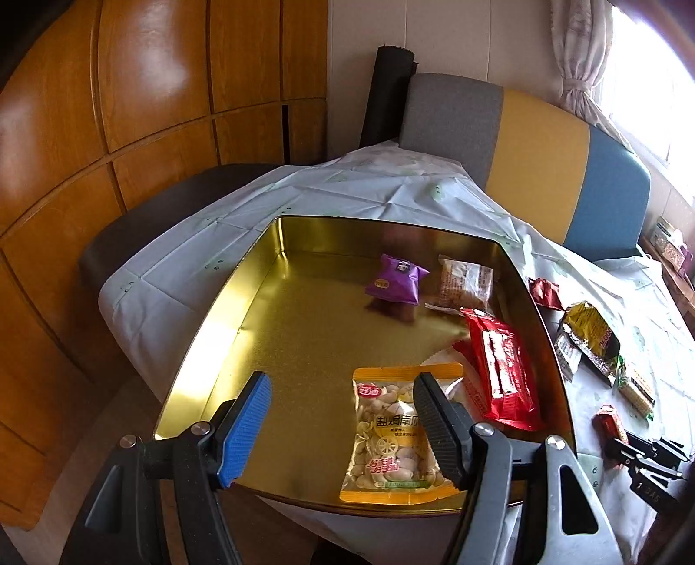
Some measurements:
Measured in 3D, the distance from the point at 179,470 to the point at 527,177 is one hundred twelve centimetres.
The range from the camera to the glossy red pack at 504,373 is seventeen centimetres.
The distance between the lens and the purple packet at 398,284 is twenty-six centimetres.
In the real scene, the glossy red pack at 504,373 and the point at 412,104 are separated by one hundred eight centimetres, point to point.
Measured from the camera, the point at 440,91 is seventy-four centimetres away.
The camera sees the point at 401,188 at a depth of forty-nine centimetres.
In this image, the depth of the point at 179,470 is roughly five centimetres.
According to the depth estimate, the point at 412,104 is eighty-two centimetres from the camera.
